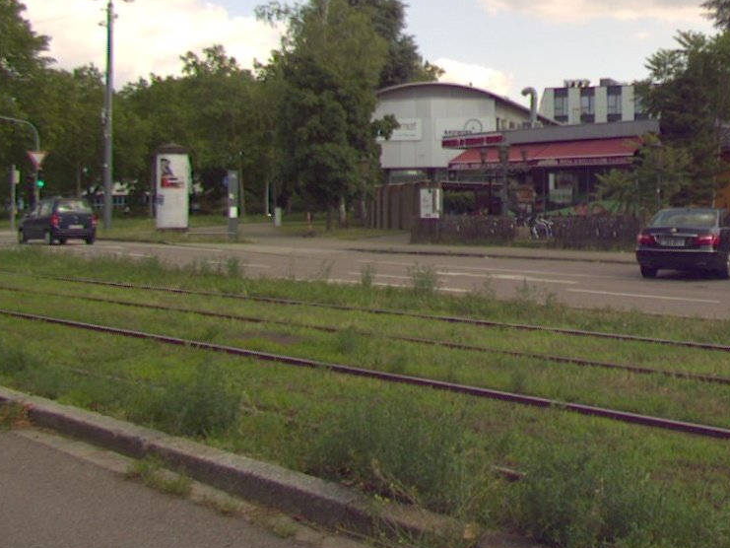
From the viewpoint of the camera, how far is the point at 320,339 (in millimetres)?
10926

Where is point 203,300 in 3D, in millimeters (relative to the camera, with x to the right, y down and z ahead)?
(-2360, 353, 16011)

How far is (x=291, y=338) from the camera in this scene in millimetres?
11248

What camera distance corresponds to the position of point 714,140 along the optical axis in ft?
105

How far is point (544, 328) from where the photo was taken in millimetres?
11405

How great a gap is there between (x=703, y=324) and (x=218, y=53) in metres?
66.8

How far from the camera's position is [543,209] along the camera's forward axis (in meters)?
37.8

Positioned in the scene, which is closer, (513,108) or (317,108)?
(317,108)

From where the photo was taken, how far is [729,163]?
3414 centimetres

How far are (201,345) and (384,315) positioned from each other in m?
2.79

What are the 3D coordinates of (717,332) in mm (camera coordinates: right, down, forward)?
(3738, 650, 10101)

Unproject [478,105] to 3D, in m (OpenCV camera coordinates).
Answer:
(7.89, -11.40, 68.44)

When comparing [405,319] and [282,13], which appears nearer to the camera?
[405,319]

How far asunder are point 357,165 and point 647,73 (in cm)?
1698

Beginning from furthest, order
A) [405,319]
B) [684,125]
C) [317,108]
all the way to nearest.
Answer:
[317,108], [684,125], [405,319]

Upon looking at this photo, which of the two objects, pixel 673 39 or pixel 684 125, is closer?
pixel 684 125

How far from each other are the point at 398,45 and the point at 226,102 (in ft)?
43.5

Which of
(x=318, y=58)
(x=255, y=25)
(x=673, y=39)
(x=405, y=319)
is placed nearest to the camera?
(x=405, y=319)

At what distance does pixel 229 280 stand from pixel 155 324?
231 inches

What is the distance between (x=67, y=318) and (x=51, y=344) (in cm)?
238

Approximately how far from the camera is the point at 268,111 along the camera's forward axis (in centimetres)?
5193

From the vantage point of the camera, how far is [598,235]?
2938 cm

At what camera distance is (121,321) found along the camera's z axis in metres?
13.5
